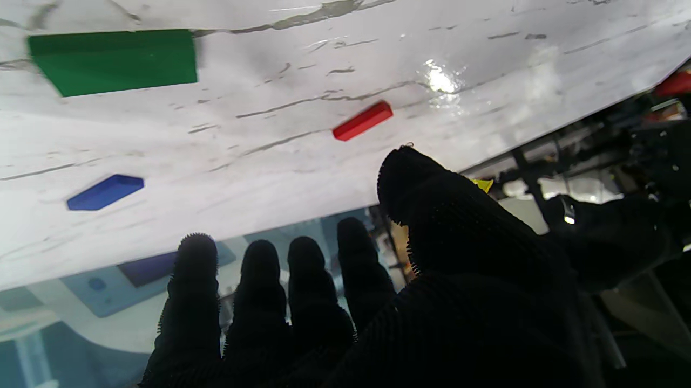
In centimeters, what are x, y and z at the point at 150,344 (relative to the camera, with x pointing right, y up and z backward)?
(-33.3, -27.3, -53.0)

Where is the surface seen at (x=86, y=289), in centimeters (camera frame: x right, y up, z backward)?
(-42.8, -16.6, -50.3)

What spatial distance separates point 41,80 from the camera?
8.9cm

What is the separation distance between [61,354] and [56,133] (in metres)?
0.530

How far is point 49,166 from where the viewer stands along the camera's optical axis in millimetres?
131

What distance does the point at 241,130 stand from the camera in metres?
0.160

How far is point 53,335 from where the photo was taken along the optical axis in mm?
449

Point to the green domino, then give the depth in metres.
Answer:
[114,60], 0.091 metres

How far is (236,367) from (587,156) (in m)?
1.161

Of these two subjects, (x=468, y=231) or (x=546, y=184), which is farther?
(x=546, y=184)

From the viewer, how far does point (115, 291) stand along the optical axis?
20.89 inches

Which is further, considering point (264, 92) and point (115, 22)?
point (264, 92)

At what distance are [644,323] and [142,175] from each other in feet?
4.097

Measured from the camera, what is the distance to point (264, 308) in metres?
0.114

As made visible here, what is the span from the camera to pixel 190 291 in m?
0.116

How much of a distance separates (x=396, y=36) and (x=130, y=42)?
0.104 m

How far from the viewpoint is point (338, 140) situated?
228mm

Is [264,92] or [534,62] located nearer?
[264,92]
